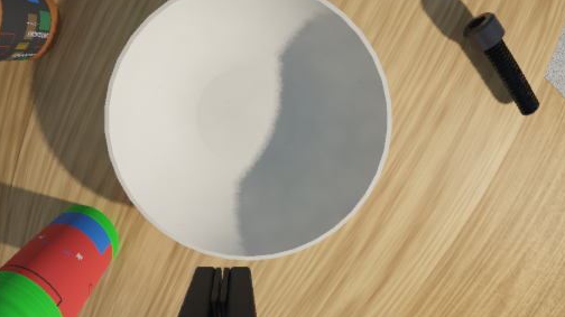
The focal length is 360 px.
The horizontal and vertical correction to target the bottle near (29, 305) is 4 in left and 2 in down.
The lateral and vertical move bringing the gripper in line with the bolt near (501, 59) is 8 in right and 3 in up.
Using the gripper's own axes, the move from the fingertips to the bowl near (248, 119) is 0 in right, 1 in up and 6 in forward.
